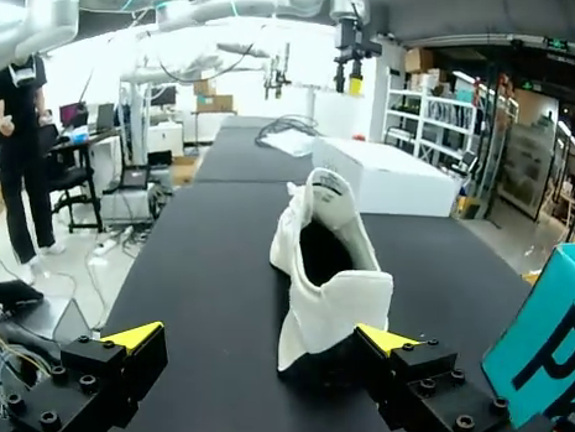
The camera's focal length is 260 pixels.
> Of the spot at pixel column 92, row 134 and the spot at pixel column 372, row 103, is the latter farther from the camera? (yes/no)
yes
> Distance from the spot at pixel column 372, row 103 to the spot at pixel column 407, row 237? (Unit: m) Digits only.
4.86
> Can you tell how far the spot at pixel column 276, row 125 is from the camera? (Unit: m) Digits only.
1.24
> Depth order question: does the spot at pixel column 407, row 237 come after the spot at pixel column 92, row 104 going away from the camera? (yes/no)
no
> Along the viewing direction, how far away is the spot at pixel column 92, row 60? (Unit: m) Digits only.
3.16
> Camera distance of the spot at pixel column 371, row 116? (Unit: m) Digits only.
4.67
